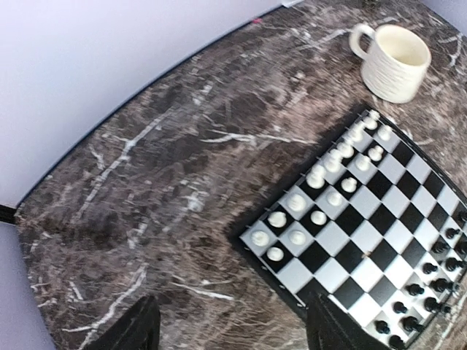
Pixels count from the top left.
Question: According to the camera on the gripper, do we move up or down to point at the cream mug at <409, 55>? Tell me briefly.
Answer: Up, as the camera sees it.

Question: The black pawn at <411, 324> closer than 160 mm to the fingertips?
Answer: Nope.

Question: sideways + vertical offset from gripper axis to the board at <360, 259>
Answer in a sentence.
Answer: You'd move 158 mm right and 110 mm down.

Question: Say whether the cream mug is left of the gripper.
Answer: Nope.

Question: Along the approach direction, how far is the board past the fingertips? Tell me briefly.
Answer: Around 136 mm to go.

